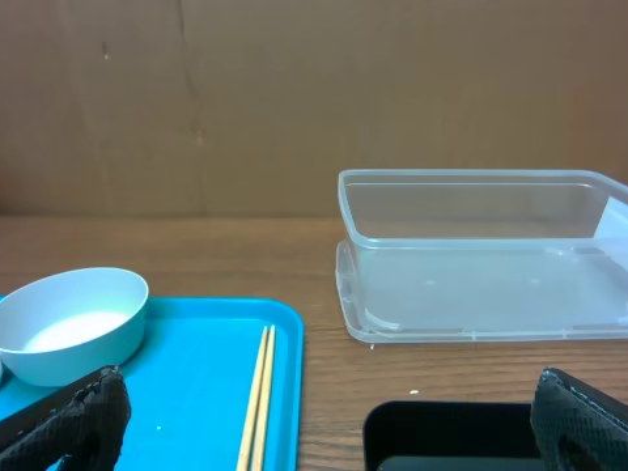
Could you estimate how far the spot at pixel 402,92 is from the camera? -> 0.56 meters.
Which would the camera see as farther away: the spot at pixel 564,298 or the spot at pixel 424,81? -> The spot at pixel 424,81.
So how far away from us is the spot at pixel 520,195 in this picture? -> 0.50 meters.
